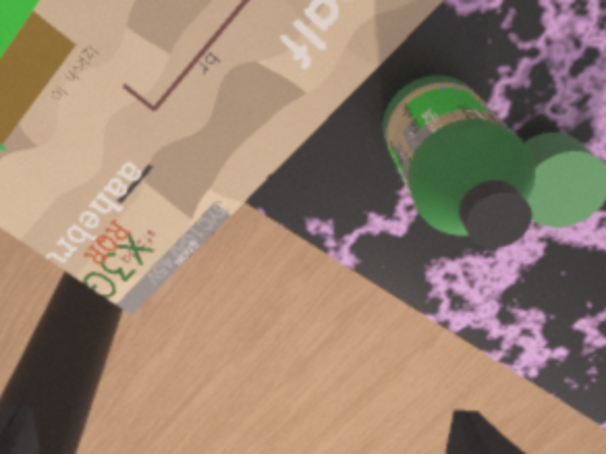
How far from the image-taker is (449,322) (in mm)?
497

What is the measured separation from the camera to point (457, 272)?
47.4cm

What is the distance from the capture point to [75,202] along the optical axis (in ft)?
1.401

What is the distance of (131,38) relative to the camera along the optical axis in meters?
0.373

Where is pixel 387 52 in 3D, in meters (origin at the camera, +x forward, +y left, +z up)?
(0.388, -0.051, 0.108)

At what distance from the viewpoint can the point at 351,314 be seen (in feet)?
4.090

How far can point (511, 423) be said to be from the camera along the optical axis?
4.643 ft

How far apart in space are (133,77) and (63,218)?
120 mm

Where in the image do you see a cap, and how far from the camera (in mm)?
[565, 181], 405 mm

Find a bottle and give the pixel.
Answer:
(459, 162)

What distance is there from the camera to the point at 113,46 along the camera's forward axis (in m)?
0.375

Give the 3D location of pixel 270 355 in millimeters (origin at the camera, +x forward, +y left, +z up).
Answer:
(1290, 69, -262)

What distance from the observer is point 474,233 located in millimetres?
303
